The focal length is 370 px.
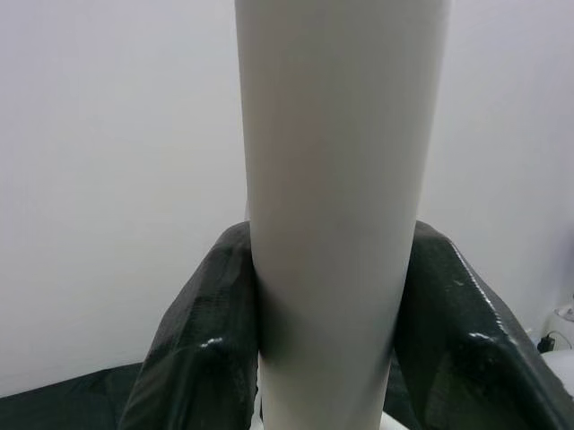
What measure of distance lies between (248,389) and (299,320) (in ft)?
0.049

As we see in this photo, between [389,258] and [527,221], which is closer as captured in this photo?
[389,258]

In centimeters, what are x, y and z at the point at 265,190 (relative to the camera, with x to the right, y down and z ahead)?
(-0.5, -0.4, 6.3)

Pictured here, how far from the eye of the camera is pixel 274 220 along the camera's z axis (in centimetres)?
6.4

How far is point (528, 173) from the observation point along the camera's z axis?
0.804m

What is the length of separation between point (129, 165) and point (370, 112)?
18.37 inches

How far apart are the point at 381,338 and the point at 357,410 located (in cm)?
2.1

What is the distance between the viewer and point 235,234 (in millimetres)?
80

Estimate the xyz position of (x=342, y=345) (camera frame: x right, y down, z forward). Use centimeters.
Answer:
(0.9, 2.6, 7.0)

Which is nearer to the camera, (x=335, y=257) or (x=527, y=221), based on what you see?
(x=335, y=257)

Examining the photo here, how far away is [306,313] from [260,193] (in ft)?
0.078

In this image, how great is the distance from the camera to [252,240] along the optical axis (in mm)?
72

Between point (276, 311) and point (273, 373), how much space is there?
0.063ft

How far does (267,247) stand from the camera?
0.219 ft

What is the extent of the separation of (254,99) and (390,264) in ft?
0.121

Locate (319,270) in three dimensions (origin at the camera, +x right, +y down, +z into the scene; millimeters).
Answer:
(5, 10, 63)

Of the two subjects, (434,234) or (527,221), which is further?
(527,221)

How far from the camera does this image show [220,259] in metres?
0.070

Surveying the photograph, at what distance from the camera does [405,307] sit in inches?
2.83

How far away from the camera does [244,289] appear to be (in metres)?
0.065

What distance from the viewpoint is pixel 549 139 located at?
80.6cm
